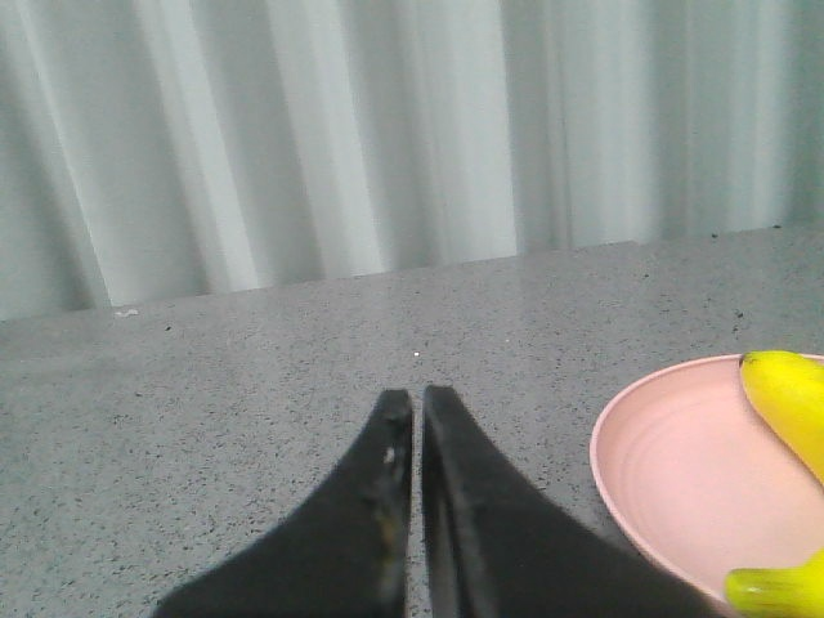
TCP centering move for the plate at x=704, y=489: right 149 millimetres, then down 138 millimetres
